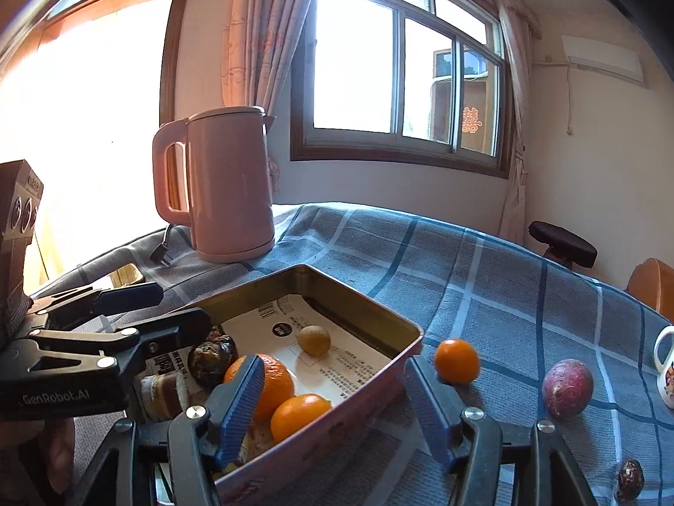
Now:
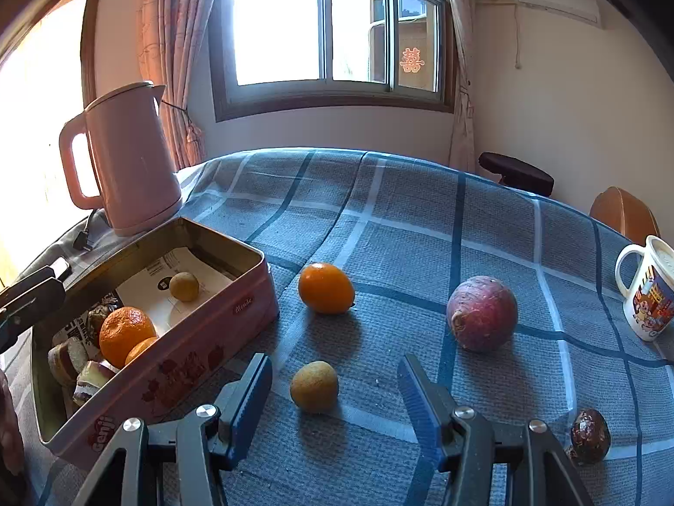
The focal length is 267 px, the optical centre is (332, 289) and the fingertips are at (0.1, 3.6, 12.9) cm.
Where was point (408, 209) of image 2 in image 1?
[502, 290]
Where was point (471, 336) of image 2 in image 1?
[563, 406]
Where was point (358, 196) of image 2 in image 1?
[460, 272]
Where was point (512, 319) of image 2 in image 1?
[590, 392]
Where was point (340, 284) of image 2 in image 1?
[470, 359]
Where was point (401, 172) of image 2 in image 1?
[497, 253]
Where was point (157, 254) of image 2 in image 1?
[271, 296]
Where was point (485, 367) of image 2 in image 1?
[565, 430]
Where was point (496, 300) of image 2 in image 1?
[584, 379]
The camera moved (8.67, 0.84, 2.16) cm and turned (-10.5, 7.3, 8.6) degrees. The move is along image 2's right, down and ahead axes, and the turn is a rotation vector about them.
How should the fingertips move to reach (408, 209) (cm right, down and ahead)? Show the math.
Match in image 1: (502, 290)
Lens distortion: too large to triangulate
Estimated depth ≈ 29.0 cm
Right of the camera ≈ 8.7 cm
Down from the camera ≈ -9.3 cm
From the fingertips = (right, down, depth) - fingertips = (8.7, -9.3, 29.0) - (0.1, 3.6, 12.9) = (8.6, -12.9, 16.1) cm
Is that point where the fingertips would close? no
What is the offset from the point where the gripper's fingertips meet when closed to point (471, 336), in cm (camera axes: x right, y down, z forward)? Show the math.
Match in image 1: (563, 406)
Lens distortion: too large to triangulate
Estimated depth ≈ 14.9 cm
Right of the camera ≈ 8.7 cm
Down from the camera ≈ 2.9 cm
From the fingertips = (right, down, depth) - fingertips = (8.7, 2.9, 14.9) - (0.1, 3.6, 12.9) = (8.6, -0.7, 2.0) cm
Is that point where the fingertips would close? no
